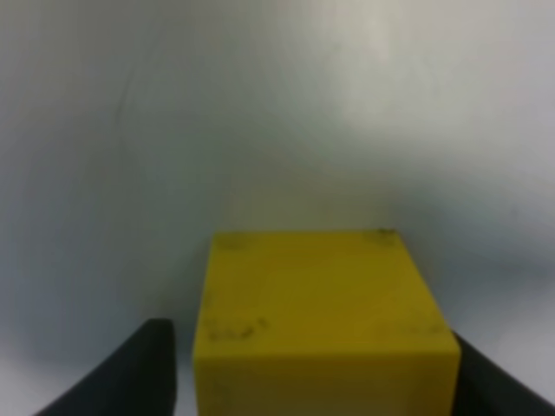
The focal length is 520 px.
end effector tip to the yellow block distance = 1.7 inches
